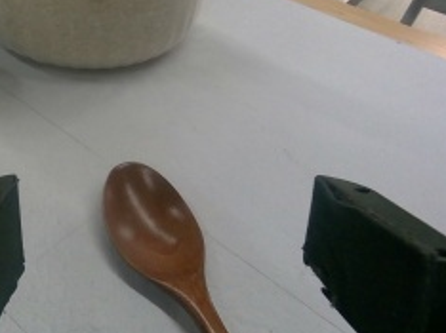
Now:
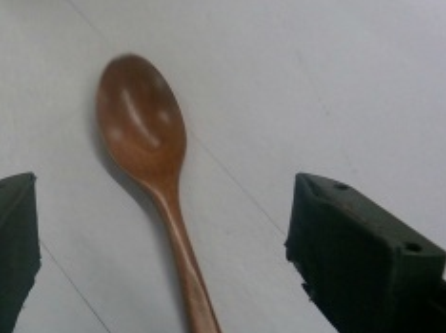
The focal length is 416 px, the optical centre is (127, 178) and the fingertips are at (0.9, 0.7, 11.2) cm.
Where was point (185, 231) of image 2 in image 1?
out of view
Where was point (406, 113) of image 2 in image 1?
[407, 189]
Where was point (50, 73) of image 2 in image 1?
[51, 192]
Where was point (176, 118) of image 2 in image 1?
[188, 215]
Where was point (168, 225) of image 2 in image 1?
[203, 326]
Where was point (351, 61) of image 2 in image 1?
[337, 152]
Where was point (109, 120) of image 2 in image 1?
[117, 218]
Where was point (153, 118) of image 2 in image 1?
[164, 216]
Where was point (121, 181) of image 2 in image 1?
[141, 290]
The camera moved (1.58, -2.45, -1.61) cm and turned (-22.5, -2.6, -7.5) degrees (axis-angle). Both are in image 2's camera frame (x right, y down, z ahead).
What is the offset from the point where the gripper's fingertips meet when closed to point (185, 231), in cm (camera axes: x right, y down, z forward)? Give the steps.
In image 1: out of view, so can't triangulate
Depth by eye ~ 19.0 cm
Right of the camera = (x - centre x) * depth / focal length = (185 - 127) * 19.0 / 416 = 2.6 cm
Down from the camera = (y - centre y) * depth / focal length = (231 - 178) * 19.0 / 416 = 2.4 cm
Offset = (right, down, depth) - fingertips = (2.6, 2.4, 19.0) - (0.9, 0.7, 11.2) = (1.7, 1.7, 7.8) cm
Between the fingers? no
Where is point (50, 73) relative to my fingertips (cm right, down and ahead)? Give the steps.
In image 1: (51, 192)
Lens distortion: small
With the camera's turn undone = (51, 192) rotated by (22.5, 2.6, 7.5) degrees = (76, 13)
Disparity in y = 13 - 73 = -60 px
Pixels from centre = 13 - 178 = -165 px
Depth = (focal length * move down - pixels from centre * move ahead) / disparity = (416 * (-2.45) - (-165) * (-1.61)) / (-60) = (-1019.2 - 265.65) / (-60) = -1284.85 / (-60) = 21.4 cm
Right of the camera = (x - centre x) * depth / focal length = (50 - 127) * 21.4 / 416 = -4.0 cm
Down from the camera = (y - centre y) * depth / focal length = (73 - 178) * 21.4 / 416 = -5.4 cm
Offset = (right, down, depth) - fingertips = (-4.0, -5.4, 21.4) - (0.9, 0.7, 11.2) = (-4.9, -6.1, 10.2) cm
Between the fingers? no
